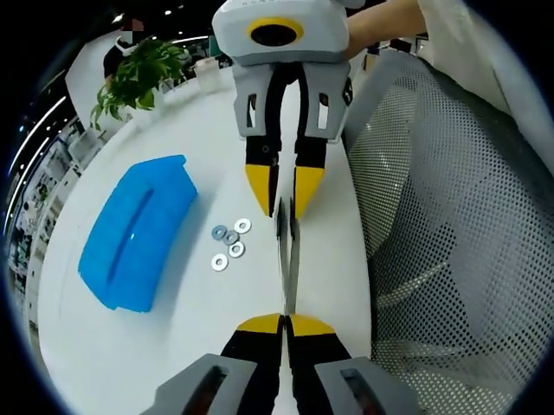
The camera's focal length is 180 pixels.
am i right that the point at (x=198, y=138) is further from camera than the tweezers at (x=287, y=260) yes
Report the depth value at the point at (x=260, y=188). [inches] about 5.6 inches
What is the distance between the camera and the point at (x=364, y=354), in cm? about 10.3 centimetres
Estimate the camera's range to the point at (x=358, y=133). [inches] about 9.2 inches
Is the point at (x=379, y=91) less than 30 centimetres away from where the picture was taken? yes
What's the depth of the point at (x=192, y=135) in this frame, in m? about 0.302 metres
